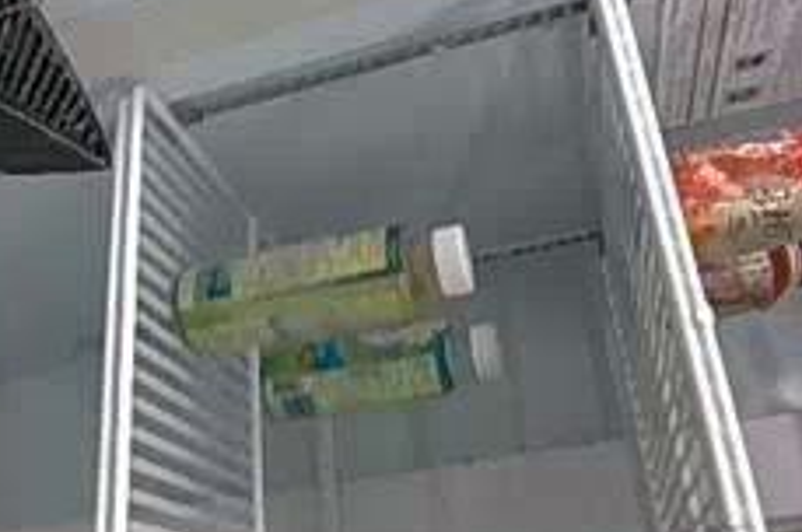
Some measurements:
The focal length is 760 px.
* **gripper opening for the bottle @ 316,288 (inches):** 2.1
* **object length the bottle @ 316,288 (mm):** 177
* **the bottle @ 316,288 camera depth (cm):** 44.4
